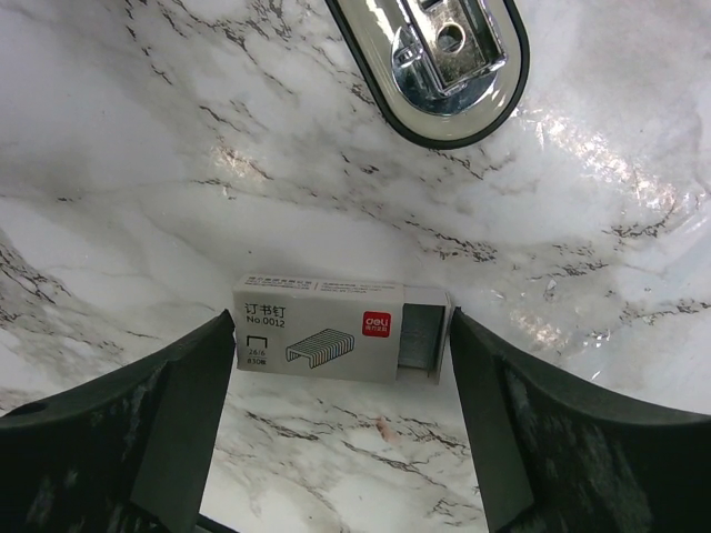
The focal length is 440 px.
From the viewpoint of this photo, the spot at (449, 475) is 179 mm away.
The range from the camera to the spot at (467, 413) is 127 mm.
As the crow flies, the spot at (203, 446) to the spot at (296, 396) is 53 mm.
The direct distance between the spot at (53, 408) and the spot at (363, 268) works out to 93 mm.
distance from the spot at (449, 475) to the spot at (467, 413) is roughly 68 mm
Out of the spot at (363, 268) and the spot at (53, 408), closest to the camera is the spot at (53, 408).
